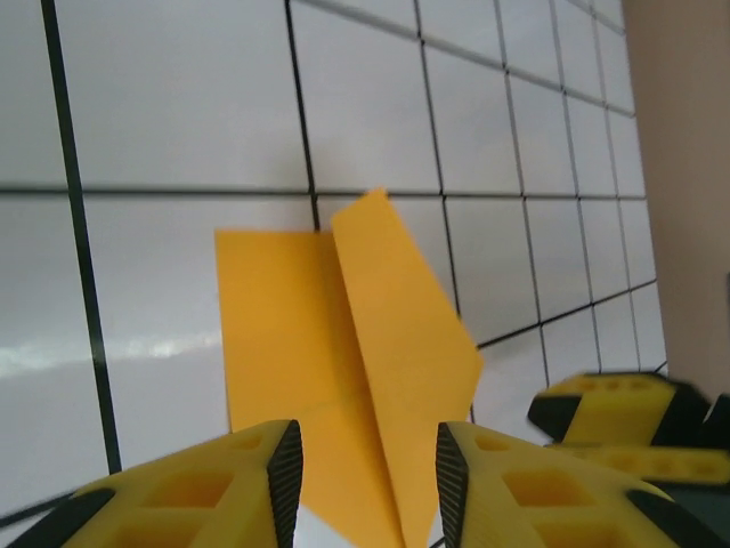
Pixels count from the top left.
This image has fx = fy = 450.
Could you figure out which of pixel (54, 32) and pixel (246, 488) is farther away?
pixel (54, 32)

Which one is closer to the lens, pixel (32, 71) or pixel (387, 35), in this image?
pixel (32, 71)

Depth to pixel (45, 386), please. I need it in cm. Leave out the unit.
14.3

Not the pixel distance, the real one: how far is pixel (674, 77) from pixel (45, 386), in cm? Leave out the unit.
72.6

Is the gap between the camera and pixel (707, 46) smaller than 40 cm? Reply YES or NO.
NO

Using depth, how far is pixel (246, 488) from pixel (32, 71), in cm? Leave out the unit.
15.9

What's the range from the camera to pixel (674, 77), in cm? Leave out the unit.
57.6

